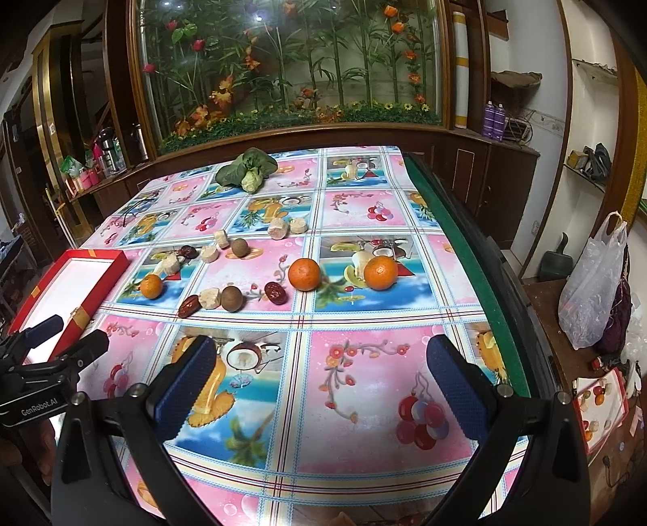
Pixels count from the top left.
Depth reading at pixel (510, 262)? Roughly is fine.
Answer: Pixel (510, 262) sits about 126 cm away.
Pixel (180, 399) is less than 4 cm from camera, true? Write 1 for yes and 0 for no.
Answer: 0
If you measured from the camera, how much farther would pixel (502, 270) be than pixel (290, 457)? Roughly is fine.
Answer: Close to 11 cm.
